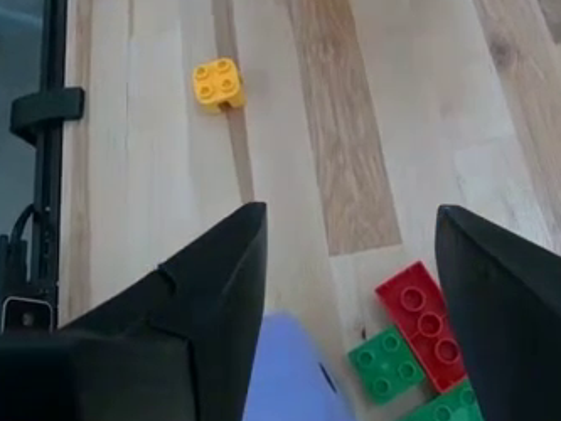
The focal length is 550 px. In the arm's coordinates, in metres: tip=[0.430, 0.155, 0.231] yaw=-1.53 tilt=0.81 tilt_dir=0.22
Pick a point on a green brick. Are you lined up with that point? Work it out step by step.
Green brick: at (381, 359)
Spot straight below the gripper: (392, 325)
Offset right in the picture ≈ -0.008 m
Offset up in the picture ≈ -0.018 m
Picture right, in the arm's axes = (cos(yaw), sin(yaw)) = (cos(-1.53), sin(-1.53)) = (0.041, -0.999)
Picture up, in the arm's axes = (-sin(yaw), cos(yaw)) = (0.999, 0.041)
Move = offset right × picture right + offset up × picture up = -0.008 × (0.041, -0.999) + (-0.018) × (0.999, 0.041) = (-0.018, 0.007) m
Goal = tip + move = (0.430, 0.155) + (-0.018, 0.007) = (0.412, 0.162) m
Length of the move = √((-0.018)² + 0.007²) = 0.019 m
Lined up (within 0.02 m)? 0.019 < 0.02, so yes
